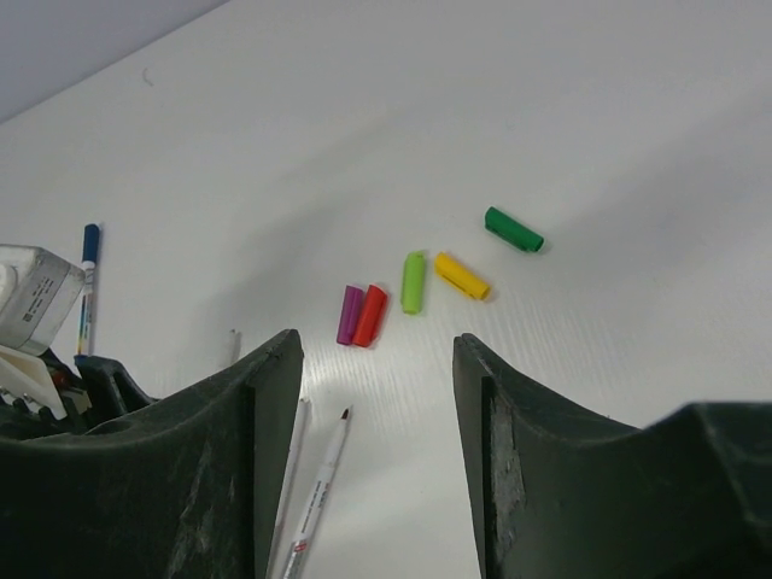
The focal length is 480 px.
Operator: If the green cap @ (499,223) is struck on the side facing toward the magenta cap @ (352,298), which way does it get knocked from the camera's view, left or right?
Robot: right
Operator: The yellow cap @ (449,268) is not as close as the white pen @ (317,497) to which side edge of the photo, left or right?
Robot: left
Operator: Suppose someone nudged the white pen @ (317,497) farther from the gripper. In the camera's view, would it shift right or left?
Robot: left
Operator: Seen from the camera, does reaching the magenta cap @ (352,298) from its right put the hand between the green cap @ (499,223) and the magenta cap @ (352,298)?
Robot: yes
